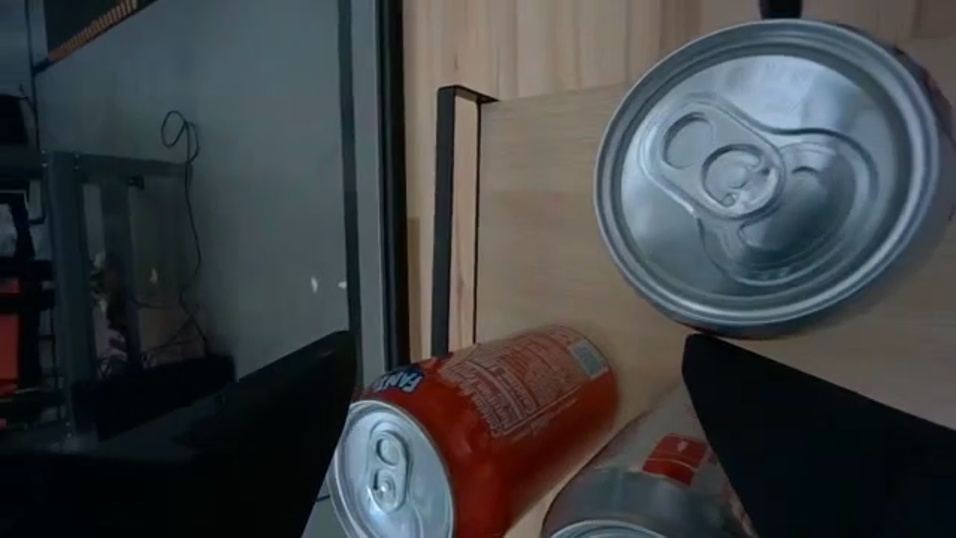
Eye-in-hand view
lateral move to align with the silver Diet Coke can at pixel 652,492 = 2.9 cm to the right
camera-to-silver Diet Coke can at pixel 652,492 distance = 11.0 cm
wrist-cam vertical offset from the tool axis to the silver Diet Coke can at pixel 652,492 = 3.0 cm down
